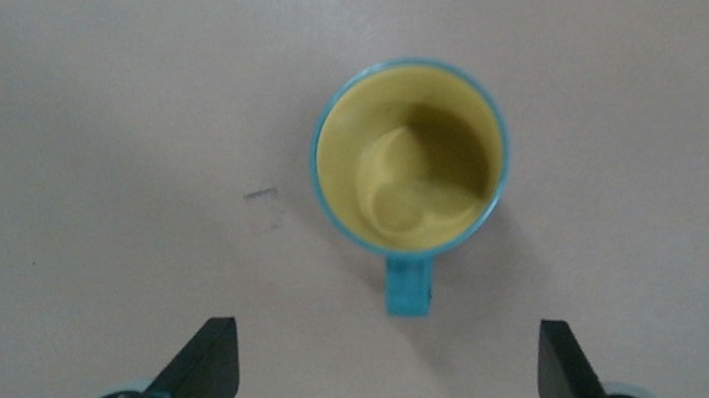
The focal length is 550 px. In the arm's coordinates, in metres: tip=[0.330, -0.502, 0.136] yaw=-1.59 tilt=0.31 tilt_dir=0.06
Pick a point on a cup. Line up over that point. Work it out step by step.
Cup: pixel (408, 158)
Where the gripper would land: (411, 315)
Gap right in the image ≈ 0.000 m
Gap up in the image ≈ 0.087 m
Image right, in the arm's axes = (cos(yaw), sin(yaw)) = (cos(-1.59), sin(-1.59)) = (-0.019, -1.000)
Image up, in the arm's axes = (-sin(yaw), cos(yaw)) = (1.000, -0.019)
Move = gap right × image right + gap up × image up = 0.000 × (-0.019, -1.000) + 0.087 × (1.000, -0.019) = (0.087, -0.002) m
Goal = tip + move = (0.330, -0.502) + (0.087, -0.002) = (0.417, -0.504) m
Length of the move = √(0.087² + (-0.002)²) = 0.087 m
Already lined up (within 0.02 m)? 0.087 ≥ 0.02, so no
